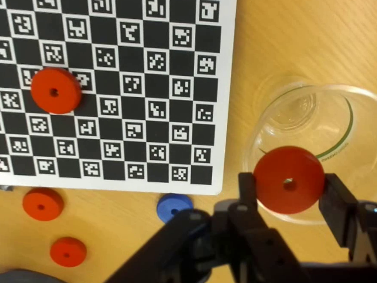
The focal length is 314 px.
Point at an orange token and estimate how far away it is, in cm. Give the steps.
Pixel: (289, 163)
Opposite edges: (284, 146), (295, 213)
Size in the image = √((295 − 284)² + (213 − 146)²) = 68 px
True size ≈ 3.6 cm
Depth = focal length × true size ÷ size in the image = 314 × 3.6 ÷ 68 = 16.6 cm
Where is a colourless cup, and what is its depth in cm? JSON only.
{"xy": [369, 144], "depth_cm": 30.4}
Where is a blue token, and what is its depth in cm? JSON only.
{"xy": [170, 205], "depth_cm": 31.9}
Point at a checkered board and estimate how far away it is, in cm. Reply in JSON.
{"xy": [224, 122], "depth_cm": 27.2}
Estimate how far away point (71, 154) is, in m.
0.279
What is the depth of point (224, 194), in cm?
32.7
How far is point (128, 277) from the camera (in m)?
0.088
